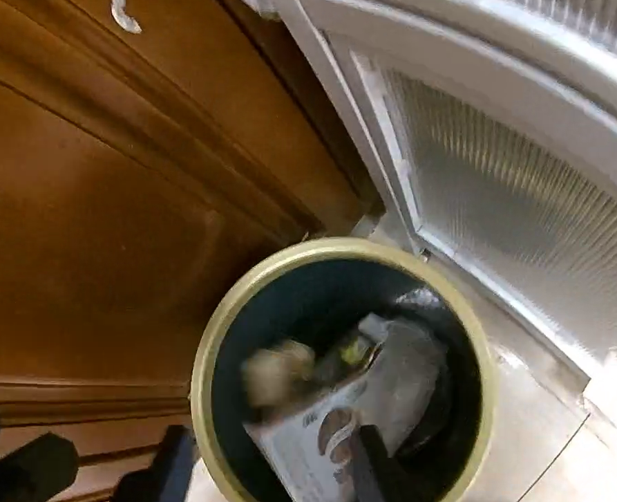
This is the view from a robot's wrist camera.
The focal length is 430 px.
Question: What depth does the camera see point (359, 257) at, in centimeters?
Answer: 32.6

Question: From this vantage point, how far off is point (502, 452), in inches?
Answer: 17.8

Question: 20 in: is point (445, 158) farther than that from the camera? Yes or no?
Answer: no

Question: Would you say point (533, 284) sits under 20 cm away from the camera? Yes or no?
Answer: no

